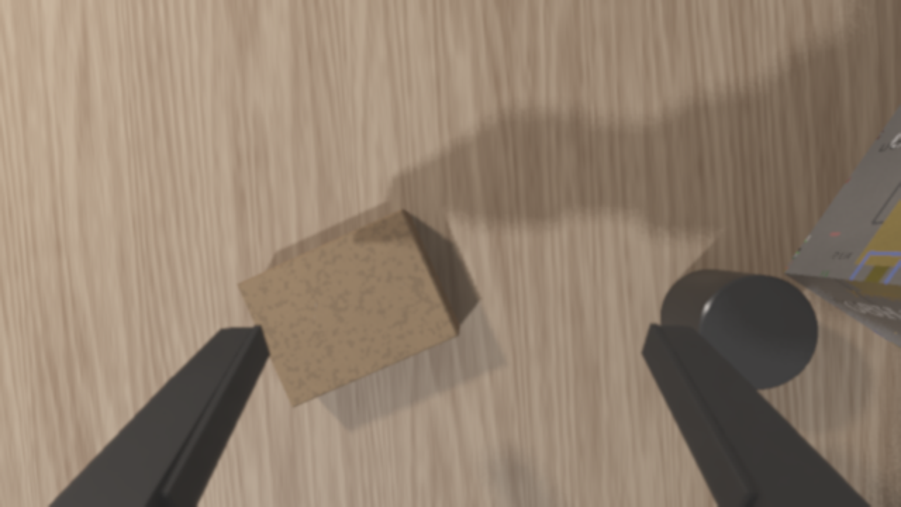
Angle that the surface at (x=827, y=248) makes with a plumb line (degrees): 0°
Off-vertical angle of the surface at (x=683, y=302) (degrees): 0°
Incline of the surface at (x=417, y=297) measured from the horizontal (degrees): 0°
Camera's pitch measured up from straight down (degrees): 3°
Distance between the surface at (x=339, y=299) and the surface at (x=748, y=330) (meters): 0.13 metres
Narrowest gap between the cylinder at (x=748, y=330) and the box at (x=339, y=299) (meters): 0.08 metres
